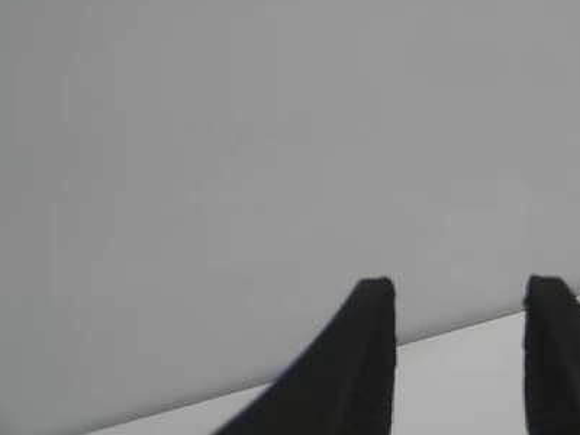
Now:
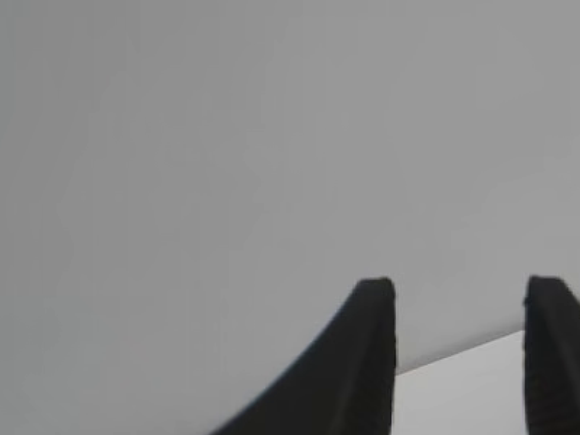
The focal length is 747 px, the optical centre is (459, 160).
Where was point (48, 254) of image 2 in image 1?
[195, 108]
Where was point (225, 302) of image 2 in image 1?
[398, 173]
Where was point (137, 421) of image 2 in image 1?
[301, 301]
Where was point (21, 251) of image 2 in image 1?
[163, 103]
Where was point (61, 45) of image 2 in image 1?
out of view
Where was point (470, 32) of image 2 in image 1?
out of view
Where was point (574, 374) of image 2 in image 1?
on the gripper
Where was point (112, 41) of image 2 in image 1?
out of view
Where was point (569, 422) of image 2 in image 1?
on the gripper
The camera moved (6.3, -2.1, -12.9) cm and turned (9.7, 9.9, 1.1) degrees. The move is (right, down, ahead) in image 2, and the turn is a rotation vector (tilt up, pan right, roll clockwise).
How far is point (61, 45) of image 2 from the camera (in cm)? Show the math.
In image 1: out of view, so can't triangulate
Depth by eye ≈ 45.3 cm
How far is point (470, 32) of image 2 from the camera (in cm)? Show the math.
In image 1: out of view, so can't triangulate
Depth by eye ≈ 53.1 cm
